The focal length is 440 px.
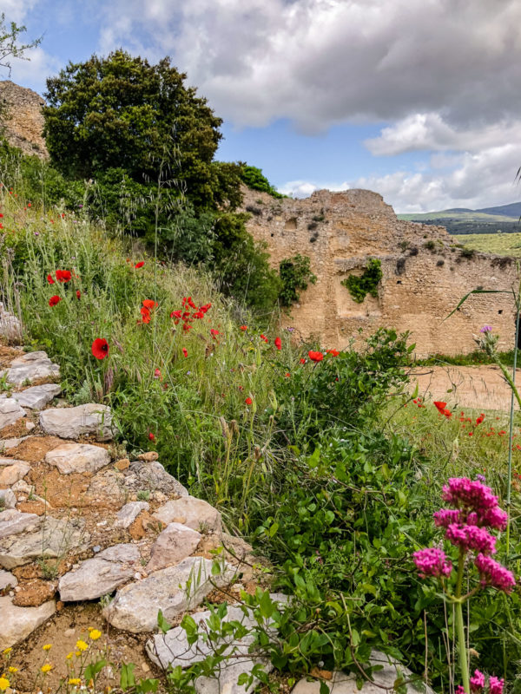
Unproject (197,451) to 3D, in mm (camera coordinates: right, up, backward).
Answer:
(-325, -540, -2266)

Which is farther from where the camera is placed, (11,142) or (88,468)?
(11,142)

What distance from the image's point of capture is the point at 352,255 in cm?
1627

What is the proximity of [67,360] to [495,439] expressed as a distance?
14.6 ft

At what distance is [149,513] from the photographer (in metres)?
1.92

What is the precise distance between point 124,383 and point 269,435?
3.72 ft

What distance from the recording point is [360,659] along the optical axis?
3.94 feet

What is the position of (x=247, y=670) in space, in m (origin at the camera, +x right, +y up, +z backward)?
(-0.04, -0.93, -1.26)

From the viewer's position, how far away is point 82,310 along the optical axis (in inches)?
127

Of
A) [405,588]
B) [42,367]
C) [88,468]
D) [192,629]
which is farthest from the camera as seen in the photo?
[42,367]

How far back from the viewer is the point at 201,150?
1128 cm

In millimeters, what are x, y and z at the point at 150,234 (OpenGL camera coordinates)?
(-2498, 2558, -9977)

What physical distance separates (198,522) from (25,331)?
2517 mm

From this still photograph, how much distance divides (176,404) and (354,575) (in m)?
1.41

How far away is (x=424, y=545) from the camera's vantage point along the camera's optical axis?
1502 mm

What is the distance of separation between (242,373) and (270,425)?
2.31 ft

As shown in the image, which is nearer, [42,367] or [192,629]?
[192,629]

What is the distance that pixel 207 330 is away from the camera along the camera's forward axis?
3.71 metres

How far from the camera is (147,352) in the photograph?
2979 millimetres

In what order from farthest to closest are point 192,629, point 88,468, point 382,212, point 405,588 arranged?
point 382,212, point 88,468, point 405,588, point 192,629

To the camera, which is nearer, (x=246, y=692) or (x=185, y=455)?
(x=246, y=692)

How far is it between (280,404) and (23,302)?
259 centimetres

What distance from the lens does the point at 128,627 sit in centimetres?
139
